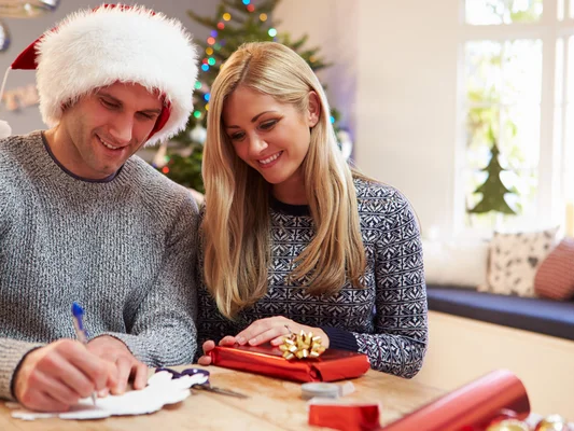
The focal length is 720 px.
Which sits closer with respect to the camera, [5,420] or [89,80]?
[5,420]

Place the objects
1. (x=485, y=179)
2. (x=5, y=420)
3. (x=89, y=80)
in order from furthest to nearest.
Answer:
(x=485, y=179)
(x=89, y=80)
(x=5, y=420)

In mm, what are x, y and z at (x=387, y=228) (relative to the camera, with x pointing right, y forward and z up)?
(265, 1912, -36)

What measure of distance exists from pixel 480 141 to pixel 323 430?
4611 millimetres

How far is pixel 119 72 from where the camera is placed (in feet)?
5.55

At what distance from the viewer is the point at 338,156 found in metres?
2.02

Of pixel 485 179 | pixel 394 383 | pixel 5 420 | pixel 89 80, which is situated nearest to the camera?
pixel 5 420

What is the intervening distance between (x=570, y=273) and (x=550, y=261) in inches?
6.6

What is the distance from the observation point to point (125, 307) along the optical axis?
1777 millimetres

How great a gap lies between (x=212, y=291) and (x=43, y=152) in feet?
1.76

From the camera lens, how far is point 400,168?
5592 mm

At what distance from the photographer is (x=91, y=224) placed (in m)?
1.73

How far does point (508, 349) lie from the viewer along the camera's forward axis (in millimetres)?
3921

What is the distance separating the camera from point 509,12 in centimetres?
534

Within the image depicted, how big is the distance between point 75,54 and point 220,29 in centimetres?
374

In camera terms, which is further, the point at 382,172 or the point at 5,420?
the point at 382,172

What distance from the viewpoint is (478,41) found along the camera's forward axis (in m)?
5.40

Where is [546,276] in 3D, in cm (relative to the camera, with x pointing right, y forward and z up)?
(153, 427, -36)

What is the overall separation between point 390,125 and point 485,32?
38.3 inches

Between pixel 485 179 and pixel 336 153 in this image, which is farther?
pixel 485 179

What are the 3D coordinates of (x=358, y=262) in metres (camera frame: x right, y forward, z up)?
(0.18, 1.87, -0.12)

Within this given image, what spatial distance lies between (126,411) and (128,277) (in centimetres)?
63

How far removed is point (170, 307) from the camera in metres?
1.74
